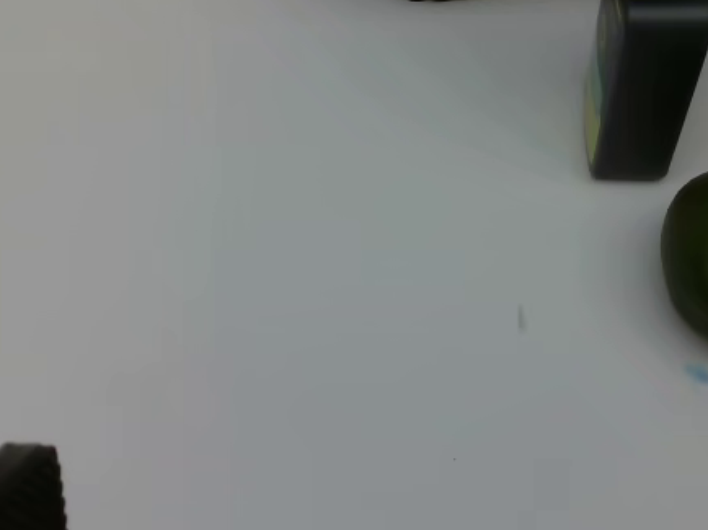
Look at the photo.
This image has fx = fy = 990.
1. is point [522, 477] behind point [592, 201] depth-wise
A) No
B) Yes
A
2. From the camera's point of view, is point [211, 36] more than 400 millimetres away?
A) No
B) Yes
B
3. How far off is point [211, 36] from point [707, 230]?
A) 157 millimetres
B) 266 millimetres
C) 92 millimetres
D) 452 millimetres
B
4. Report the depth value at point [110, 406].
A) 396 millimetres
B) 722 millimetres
A
